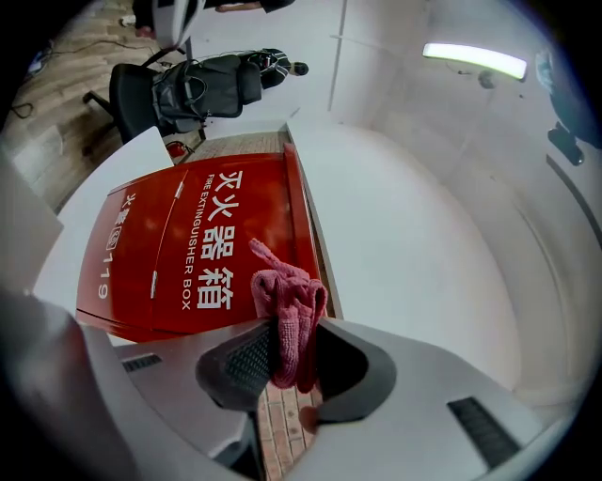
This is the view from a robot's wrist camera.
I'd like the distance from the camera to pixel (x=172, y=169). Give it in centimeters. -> It's roughly 23 centimeters from the lens.
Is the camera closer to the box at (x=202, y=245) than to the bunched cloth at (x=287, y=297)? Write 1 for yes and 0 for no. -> 0
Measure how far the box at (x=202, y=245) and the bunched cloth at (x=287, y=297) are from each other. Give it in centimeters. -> Looks like 13 centimeters.
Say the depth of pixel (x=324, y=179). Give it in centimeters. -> Its depth is about 90 centimeters.
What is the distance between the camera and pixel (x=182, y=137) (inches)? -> About 55 inches.
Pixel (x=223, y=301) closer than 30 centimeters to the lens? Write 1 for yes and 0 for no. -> 1
